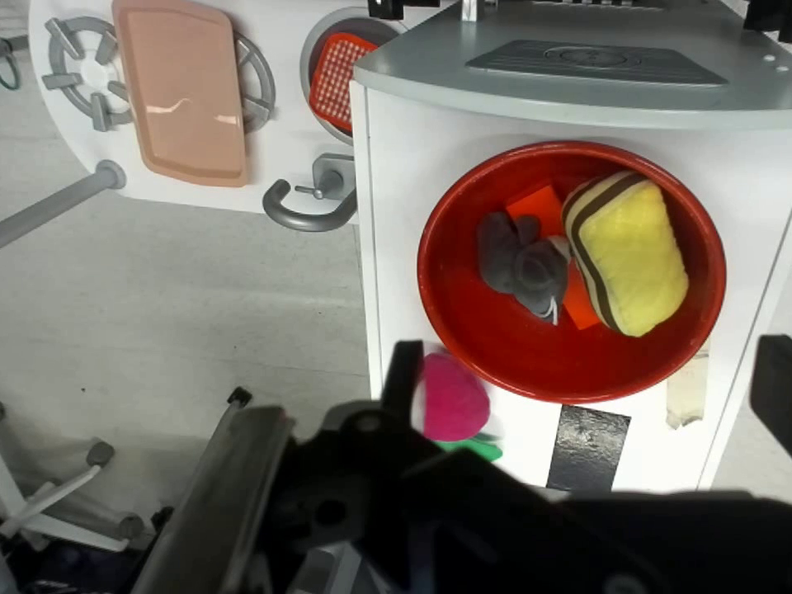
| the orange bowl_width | 6.2 inches |
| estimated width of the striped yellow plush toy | 1.9 inches |
